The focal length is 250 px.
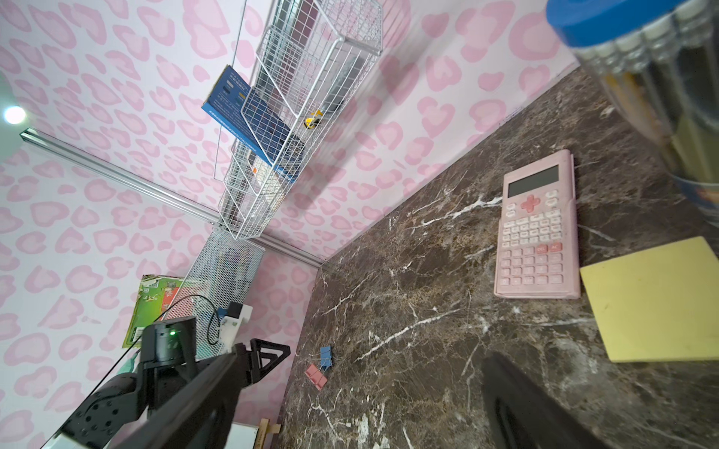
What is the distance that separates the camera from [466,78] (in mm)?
418

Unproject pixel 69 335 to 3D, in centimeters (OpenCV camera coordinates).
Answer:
(-73.5, 26.3, 64.1)

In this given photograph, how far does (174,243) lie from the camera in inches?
32.41

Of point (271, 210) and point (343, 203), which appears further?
point (343, 203)

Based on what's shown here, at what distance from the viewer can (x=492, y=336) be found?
0.295 meters

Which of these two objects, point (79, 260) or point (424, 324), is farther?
point (79, 260)

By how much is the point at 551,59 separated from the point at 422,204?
291 millimetres

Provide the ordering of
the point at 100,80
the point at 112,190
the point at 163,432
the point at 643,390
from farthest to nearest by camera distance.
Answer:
the point at 112,190, the point at 100,80, the point at 643,390, the point at 163,432

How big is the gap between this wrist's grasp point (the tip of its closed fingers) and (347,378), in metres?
0.489

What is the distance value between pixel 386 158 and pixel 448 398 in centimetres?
43.7

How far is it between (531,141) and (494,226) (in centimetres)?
12.5

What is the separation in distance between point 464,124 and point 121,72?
28.65 inches

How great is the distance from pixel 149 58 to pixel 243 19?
0.800 feet

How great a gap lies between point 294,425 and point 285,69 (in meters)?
0.762

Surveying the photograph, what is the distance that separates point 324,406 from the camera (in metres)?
0.550

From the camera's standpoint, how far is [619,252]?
8.87 inches

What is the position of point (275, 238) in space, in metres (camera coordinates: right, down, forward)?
(-0.313, 0.049, 0.966)

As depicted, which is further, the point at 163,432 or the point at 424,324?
the point at 424,324

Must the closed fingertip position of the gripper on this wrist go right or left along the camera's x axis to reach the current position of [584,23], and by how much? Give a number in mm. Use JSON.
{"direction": "right", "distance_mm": 96}

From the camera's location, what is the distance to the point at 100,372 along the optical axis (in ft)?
2.113

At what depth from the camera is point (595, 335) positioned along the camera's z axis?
21.8 centimetres

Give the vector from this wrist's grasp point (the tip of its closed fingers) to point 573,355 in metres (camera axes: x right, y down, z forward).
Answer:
(0.194, 0.058, 0.130)

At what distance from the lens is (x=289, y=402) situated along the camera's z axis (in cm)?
73.1

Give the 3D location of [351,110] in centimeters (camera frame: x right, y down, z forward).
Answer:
(-1.0, -21.5, 50.6)

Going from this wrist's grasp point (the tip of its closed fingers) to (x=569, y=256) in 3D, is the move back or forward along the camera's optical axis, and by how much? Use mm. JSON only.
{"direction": "forward", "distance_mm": 148}

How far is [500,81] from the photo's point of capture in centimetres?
41.0

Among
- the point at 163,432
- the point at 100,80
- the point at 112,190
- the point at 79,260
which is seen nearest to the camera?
the point at 163,432
